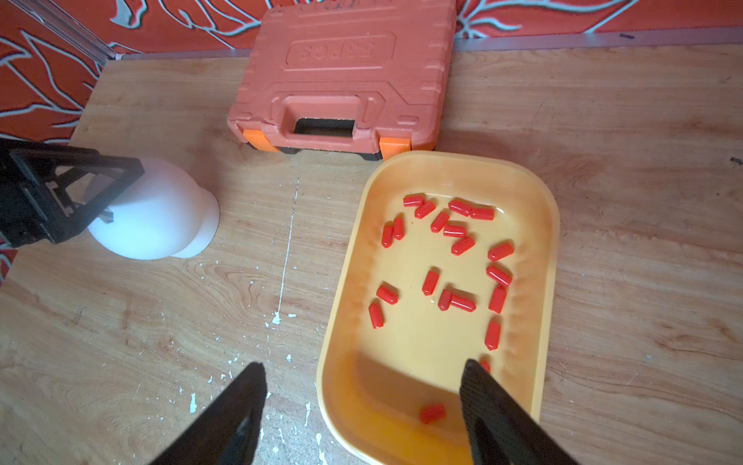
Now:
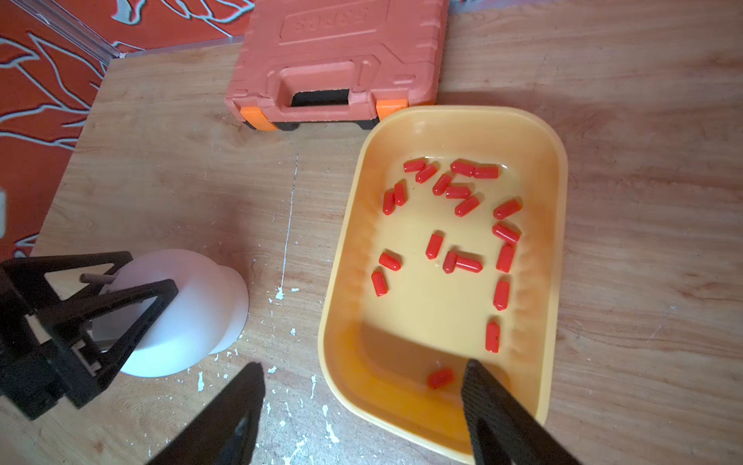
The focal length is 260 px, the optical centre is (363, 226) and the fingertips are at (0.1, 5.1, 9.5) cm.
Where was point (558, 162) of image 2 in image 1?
[550, 212]
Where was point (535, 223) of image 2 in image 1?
[527, 268]
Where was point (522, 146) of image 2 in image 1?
[516, 193]
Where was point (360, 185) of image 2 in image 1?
[364, 219]
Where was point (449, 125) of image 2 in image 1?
[449, 168]
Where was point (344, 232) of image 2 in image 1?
[347, 263]
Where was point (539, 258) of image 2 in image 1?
[530, 302]
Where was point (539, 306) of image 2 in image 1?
[529, 348]
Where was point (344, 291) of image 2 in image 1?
[343, 320]
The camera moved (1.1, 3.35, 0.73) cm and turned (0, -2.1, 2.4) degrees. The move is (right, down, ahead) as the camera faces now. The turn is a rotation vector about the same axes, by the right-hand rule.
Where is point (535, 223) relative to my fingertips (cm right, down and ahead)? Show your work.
In image 1: (527, 268)
Lens distortion: small, but non-square pixels can throw off triangulation
Depth ≈ 23.2 cm
Right of the camera = (x - centre x) * depth / focal length = (535 - 363) * 23.2 / 260 = 15.3 cm
Down from the camera = (y - centre y) * depth / focal length = (223 - 226) * 23.2 / 260 = -0.3 cm
Offset = (right, down, depth) - fingertips = (15.3, -0.3, 23.2) - (0.1, 5.1, 9.5) = (15.2, -5.4, 13.7) cm
Would closing now pinch that exact spot? no
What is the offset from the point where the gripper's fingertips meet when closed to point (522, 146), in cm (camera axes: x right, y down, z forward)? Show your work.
In image 1: (516, 193)
Lens distortion: small, but non-square pixels can throw off triangulation
Depth ≈ 23.7 cm
Right of the camera ≈ 14.5 cm
Down from the camera ≈ -6.8 cm
Offset = (right, down, depth) - fingertips = (14.5, -6.8, 23.7) - (0.1, 5.1, 9.5) = (14.4, -11.9, 14.2) cm
Would closing now pinch that exact spot? no
